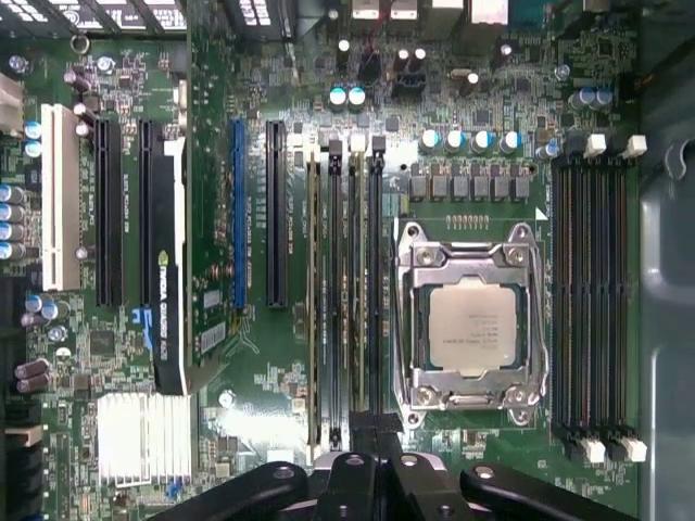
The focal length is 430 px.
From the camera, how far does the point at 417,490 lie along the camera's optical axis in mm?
93

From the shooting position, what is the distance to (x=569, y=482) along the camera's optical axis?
0.722 feet

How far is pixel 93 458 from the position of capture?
0.211 meters

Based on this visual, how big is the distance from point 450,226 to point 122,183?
0.164 metres

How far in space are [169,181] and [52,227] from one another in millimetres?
92

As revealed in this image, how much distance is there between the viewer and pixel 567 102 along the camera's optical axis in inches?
8.64

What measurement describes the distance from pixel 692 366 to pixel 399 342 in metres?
0.133

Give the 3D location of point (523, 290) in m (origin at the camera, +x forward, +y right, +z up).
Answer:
(0.215, 0.089, -0.012)

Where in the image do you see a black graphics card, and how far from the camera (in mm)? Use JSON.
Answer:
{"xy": [164, 282], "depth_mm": 144}

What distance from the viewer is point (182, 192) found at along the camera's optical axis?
14.4cm

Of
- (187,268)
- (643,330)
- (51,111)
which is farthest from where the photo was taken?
(643,330)

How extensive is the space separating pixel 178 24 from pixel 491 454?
26.1cm

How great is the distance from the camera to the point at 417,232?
218mm

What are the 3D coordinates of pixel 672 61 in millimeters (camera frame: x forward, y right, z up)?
(199, 153, 96)

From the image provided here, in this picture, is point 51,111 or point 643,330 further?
point 643,330

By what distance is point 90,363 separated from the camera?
0.211 metres

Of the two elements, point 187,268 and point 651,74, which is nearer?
point 187,268

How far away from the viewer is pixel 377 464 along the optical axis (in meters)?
0.114
